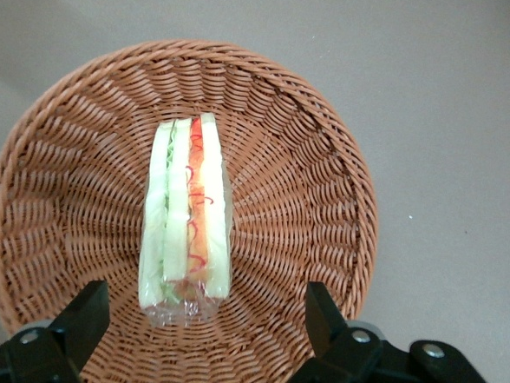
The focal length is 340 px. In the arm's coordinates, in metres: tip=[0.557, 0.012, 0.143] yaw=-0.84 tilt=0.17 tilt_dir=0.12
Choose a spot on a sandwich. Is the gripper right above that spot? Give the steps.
Sandwich: at (186, 218)
Spot straight below the gripper: (208, 276)
Offset right in the image ≈ -0.013 m
Offset up in the image ≈ 0.028 m
Image right, in the arm's axes = (cos(yaw), sin(yaw)) = (cos(-0.84), sin(-0.84)) = (0.667, -0.745)
Image up, in the arm's axes = (-sin(yaw), cos(yaw)) = (0.745, 0.667)
Move = offset right · image right + offset up · image up = -0.013 · (0.667, -0.745) + 0.028 · (0.745, 0.667) = (0.012, 0.028) m
Target = tip + move = (0.557, 0.012) + (0.012, 0.028) = (0.569, 0.040) m
Length of the move = √(0.012² + 0.028²) = 0.030 m
Lined up (within 0.02 m)? 0.030 ≥ 0.02, so no
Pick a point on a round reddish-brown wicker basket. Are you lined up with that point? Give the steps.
Round reddish-brown wicker basket: at (59, 183)
Spot straight below the gripper: (208, 276)
Offset right in the image ≈ -0.121 m
Offset up in the image ≈ 0.047 m
Image right, in the arm's axes = (cos(yaw), sin(yaw)) = (cos(-0.84), sin(-0.84)) = (0.667, -0.745)
Image up, in the arm's axes = (-sin(yaw), cos(yaw)) = (0.745, 0.667)
Move = offset right · image right + offset up · image up = -0.121 · (0.667, -0.745) + 0.047 · (0.745, 0.667) = (-0.046, 0.121) m
Target = tip + move = (0.557, 0.012) + (-0.046, 0.121) = (0.511, 0.133) m
Length of the move = √((-0.046)² + 0.121²) = 0.129 m
Lined up (within 0.02 m)? 0.129 ≥ 0.02, so no
